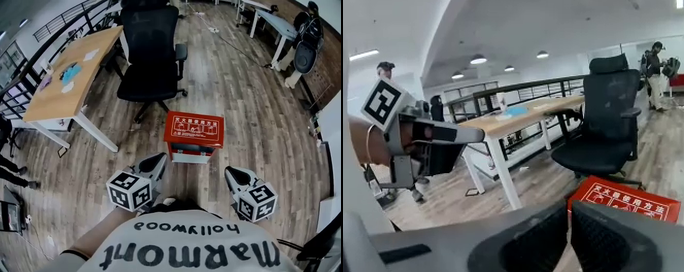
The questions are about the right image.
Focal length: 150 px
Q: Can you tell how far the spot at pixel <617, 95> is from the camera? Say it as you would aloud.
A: One hundred one centimetres.
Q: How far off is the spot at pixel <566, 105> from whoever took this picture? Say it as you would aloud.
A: One hundred twenty-nine centimetres.
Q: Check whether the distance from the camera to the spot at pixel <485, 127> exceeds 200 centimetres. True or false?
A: False.
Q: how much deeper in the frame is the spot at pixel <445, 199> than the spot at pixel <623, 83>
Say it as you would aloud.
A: Eighty-five centimetres.
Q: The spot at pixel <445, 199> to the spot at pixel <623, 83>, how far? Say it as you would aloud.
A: Two hundred sixteen centimetres.
